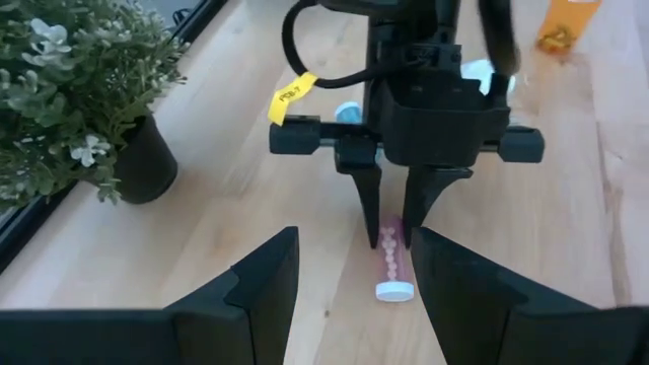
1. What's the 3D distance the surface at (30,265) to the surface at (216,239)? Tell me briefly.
Somewhere around 17.8cm.
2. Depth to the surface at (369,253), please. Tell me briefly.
Depth: 26.3cm.
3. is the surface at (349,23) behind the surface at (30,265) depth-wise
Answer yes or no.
Yes
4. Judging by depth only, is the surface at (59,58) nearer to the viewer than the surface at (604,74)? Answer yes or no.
Yes
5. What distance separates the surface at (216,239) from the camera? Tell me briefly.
The surface at (216,239) sits about 28.8cm away.
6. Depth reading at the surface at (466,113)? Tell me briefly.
Roughly 15.2cm from the viewpoint.
